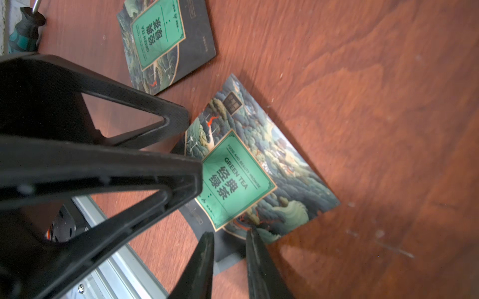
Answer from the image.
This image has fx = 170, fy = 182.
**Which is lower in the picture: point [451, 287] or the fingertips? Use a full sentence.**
In the picture, point [451, 287] appears lower than the fingertips.

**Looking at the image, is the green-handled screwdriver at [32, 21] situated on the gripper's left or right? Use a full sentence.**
Measured against the claw, the green-handled screwdriver at [32, 21] lies left.

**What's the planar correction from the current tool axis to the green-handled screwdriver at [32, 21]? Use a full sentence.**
The alignment correction needed for the green-handled screwdriver at [32, 21] in gripper coordinates is 31.0 cm left and 13.5 cm up.

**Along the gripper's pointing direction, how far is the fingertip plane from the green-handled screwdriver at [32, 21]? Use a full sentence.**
In the gripper's forward direction, the gap from the tips to the green-handled screwdriver at [32, 21] measures 24.7 cm.

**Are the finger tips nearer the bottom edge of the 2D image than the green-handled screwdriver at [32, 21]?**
Yes.

